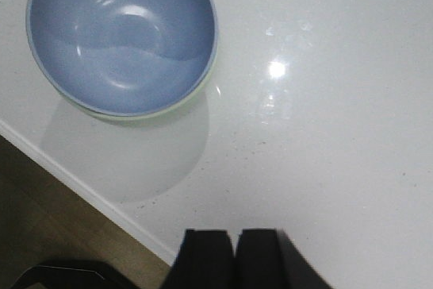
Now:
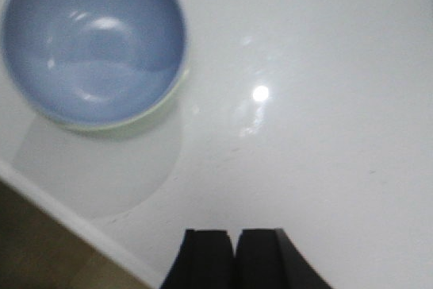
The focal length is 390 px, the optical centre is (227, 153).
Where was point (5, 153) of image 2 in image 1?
[34, 137]
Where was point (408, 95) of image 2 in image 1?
out of view
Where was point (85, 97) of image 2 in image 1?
[112, 84]
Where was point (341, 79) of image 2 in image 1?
[370, 74]
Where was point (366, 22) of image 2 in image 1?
[401, 12]
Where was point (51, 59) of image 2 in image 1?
[78, 46]
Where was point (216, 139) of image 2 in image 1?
[241, 131]
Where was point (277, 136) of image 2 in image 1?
[301, 132]
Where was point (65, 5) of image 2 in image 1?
out of view
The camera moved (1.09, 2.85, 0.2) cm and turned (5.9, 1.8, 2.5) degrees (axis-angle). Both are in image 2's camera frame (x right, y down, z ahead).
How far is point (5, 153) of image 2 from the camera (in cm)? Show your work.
Match in image 1: (34, 137)
Lens distortion: small
Corrected for the turn = (34, 137) rotated by (-5.9, -1.8, -2.5) degrees = (18, 186)
Shift in y = 186 - 153 = 33 px
Pixels from centre = 186 - 153 = 33 px
Depth = (focal length * move down - pixels from centre * move ahead) / shift = (390 * 2.85 - 33 * 0.2) / 33 = (1111.5 - 6.6) / 33 = 1104.9 / 33 = 33.5 cm
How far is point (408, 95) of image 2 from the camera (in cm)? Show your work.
Match in image 1: out of view, so can't triangulate
Estimated depth ~ 36.4 cm
